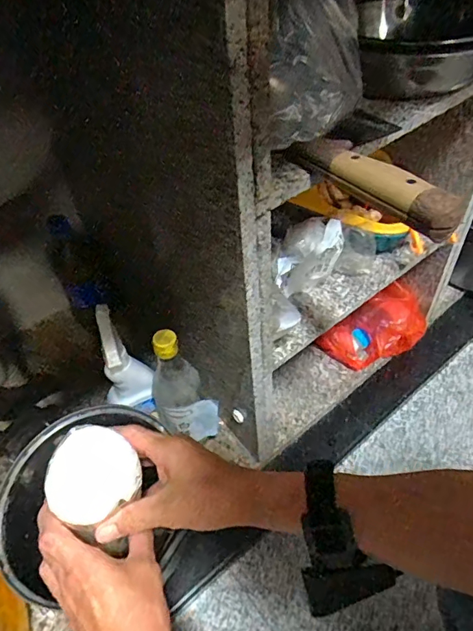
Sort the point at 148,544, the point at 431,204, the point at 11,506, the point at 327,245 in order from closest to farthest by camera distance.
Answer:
the point at 431,204, the point at 148,544, the point at 327,245, the point at 11,506

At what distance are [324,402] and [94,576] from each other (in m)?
0.469

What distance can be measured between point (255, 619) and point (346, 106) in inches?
25.20

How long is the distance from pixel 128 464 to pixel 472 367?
0.703m

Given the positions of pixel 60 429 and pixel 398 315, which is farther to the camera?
pixel 398 315

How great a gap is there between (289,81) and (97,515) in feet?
1.197

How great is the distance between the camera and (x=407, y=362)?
0.808 metres

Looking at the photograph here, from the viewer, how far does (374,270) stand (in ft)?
1.987

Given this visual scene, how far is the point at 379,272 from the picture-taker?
1.985ft

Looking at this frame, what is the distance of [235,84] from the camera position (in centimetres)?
26.5

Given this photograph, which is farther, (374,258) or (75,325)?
(75,325)

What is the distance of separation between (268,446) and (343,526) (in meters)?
0.343

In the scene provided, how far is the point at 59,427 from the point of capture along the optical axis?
622 millimetres

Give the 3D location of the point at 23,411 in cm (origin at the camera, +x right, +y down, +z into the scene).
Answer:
(-34.5, 15.4, 72.7)

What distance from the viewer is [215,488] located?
36.8 centimetres

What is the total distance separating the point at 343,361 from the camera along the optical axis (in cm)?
77.1

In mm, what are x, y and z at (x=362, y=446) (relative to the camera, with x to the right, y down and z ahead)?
(209, 216, 769)

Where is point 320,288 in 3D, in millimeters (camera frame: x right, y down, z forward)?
(111, -37, 594)

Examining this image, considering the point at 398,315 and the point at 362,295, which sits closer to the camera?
the point at 362,295

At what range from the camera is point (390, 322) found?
0.741 m

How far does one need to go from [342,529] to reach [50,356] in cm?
59.6

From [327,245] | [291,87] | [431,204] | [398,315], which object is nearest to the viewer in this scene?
[431,204]

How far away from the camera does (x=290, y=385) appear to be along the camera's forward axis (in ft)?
2.495
